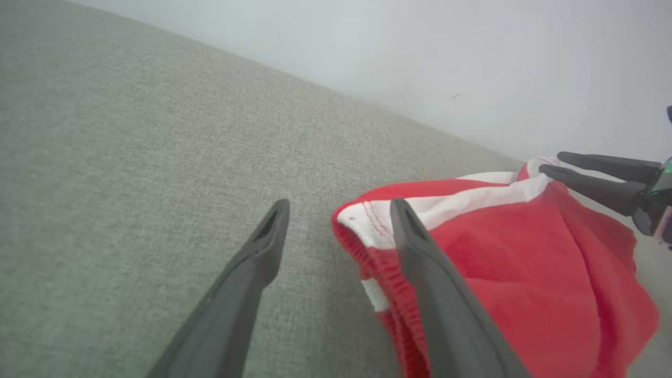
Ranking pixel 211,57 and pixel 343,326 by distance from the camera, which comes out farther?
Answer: pixel 211,57
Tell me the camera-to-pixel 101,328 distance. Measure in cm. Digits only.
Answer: 8.8
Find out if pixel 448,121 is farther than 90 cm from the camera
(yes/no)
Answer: no
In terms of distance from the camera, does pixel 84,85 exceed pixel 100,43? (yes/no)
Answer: no
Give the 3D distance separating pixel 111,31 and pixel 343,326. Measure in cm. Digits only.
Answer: 30.0
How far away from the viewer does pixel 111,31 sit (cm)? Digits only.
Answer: 20.6
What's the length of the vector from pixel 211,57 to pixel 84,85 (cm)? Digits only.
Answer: 10.8
